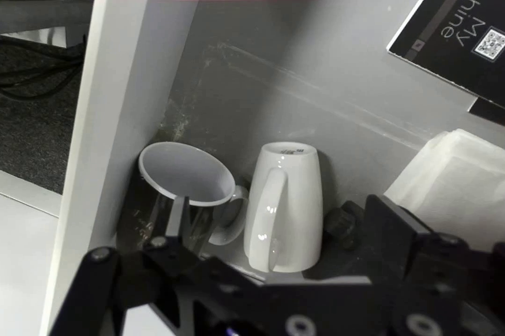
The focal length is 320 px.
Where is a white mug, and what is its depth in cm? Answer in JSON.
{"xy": [284, 213], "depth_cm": 25.8}
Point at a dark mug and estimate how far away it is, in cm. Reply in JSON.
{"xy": [178, 171], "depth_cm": 30.1}
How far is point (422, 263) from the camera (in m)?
0.099
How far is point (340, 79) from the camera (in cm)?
26.7
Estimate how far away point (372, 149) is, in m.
0.289
